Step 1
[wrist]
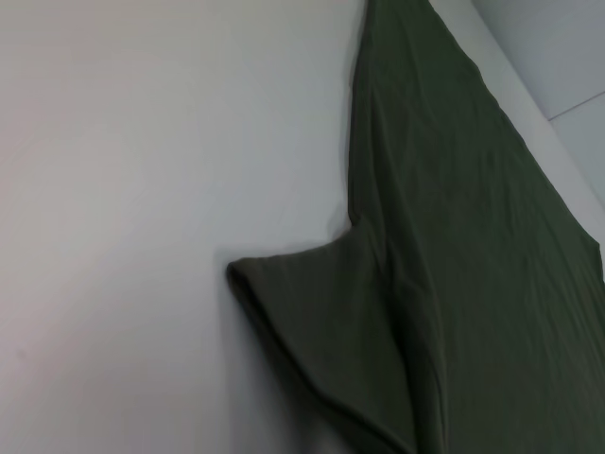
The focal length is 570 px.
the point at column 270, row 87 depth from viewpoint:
28.1 cm.
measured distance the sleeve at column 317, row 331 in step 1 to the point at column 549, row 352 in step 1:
30.6 cm.
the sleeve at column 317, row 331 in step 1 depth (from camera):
22.6 cm.
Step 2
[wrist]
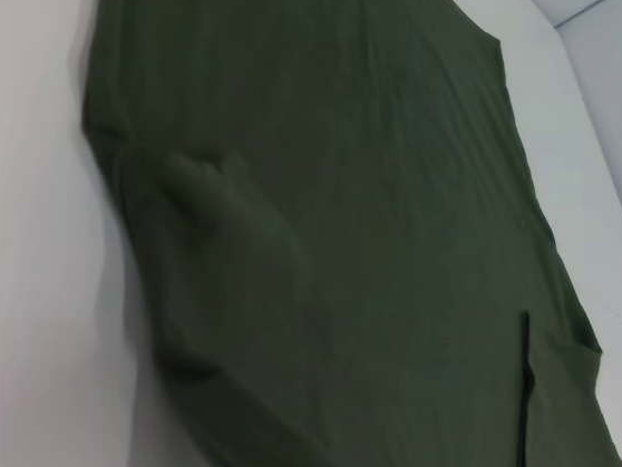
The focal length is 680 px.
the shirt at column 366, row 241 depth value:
41.9 cm.
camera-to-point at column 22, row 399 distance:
21.7 cm.
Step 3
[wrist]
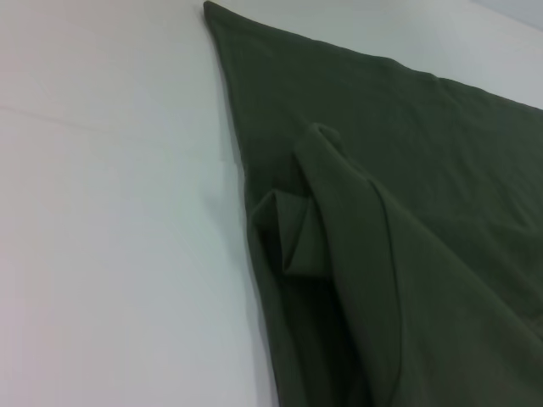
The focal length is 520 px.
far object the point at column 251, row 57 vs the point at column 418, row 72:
The point at column 418, row 72.
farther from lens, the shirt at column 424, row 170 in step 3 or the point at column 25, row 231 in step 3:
The shirt at column 424, row 170 in step 3.
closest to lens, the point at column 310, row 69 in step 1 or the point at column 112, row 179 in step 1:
The point at column 112, row 179 in step 1.
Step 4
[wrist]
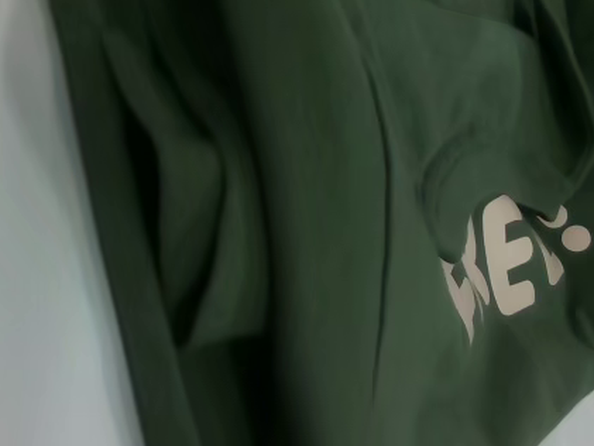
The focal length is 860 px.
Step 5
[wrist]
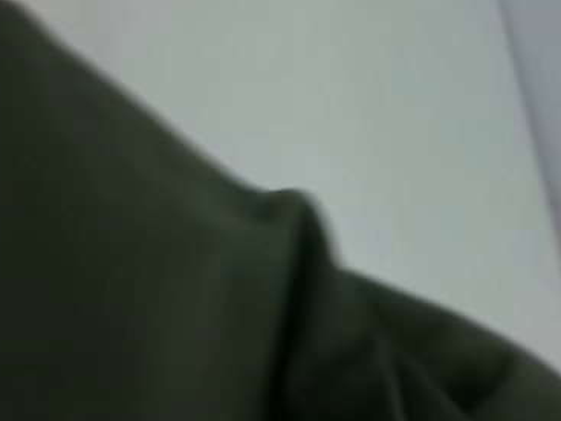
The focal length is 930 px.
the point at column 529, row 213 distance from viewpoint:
78.6 cm.
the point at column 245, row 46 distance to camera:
37.8 cm.
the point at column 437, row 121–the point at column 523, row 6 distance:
43.8 cm.
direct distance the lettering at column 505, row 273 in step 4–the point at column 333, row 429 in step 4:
25.1 cm.
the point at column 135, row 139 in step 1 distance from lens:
19.3 cm.
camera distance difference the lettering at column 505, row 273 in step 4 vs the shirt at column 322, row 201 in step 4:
23.8 cm.
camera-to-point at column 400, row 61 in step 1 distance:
46.1 cm.
